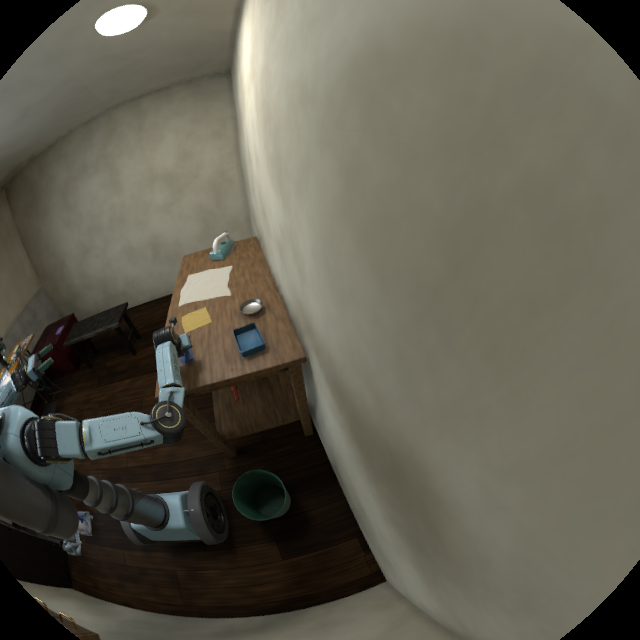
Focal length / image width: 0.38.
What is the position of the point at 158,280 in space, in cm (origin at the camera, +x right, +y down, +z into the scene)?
(-202.5, -49.5, 252.5)

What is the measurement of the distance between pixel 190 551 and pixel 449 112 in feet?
5.926

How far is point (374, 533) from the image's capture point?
2.106 feet

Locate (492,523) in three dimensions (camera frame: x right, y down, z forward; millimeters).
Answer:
(165, 195, 128)

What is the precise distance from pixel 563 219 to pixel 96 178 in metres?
3.227

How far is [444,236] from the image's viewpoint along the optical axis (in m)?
0.149

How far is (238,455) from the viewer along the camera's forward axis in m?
1.289

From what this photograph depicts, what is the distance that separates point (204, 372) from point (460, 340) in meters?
0.868

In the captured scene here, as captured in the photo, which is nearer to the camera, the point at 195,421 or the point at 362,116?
the point at 362,116

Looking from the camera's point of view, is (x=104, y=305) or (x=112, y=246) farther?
(x=104, y=305)

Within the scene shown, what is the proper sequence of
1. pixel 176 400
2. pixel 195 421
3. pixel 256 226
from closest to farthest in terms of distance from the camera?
pixel 176 400 → pixel 195 421 → pixel 256 226

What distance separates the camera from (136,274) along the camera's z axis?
2.344 meters

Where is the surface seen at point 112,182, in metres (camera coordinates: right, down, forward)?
(-2.218, -1.470, 1.585)

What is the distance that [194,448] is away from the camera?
1.300m

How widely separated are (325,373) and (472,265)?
0.581m

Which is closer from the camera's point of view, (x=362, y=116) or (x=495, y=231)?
(x=495, y=231)

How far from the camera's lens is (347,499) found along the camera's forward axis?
1055mm

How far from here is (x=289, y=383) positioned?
4.575 feet

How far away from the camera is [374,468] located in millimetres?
453

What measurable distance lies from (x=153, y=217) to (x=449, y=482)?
3.025m

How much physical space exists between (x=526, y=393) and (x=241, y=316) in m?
1.062

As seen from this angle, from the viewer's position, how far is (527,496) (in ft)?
0.316

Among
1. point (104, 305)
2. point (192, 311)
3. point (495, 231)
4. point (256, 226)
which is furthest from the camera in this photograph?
point (104, 305)
